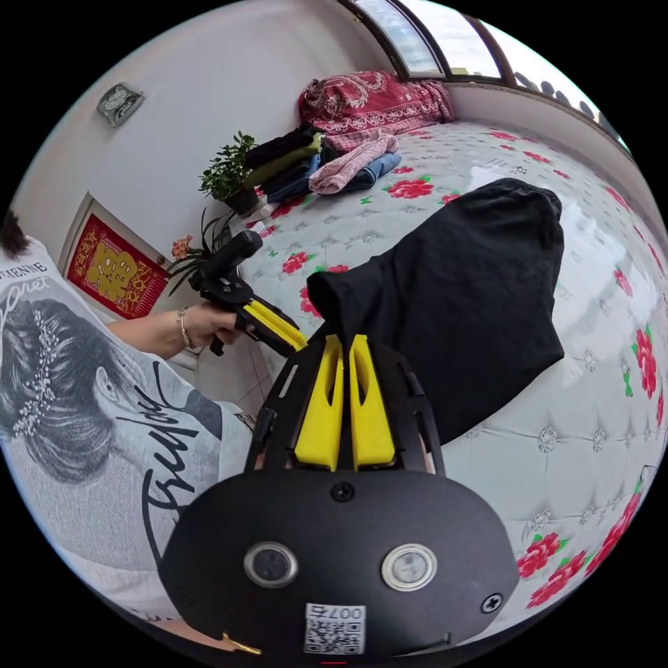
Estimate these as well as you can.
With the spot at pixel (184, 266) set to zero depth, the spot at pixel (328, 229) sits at -67 cm.
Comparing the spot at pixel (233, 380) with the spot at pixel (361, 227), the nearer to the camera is the spot at pixel (361, 227).
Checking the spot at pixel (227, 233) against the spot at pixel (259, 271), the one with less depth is the spot at pixel (259, 271).
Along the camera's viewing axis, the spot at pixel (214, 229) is 110 cm out.
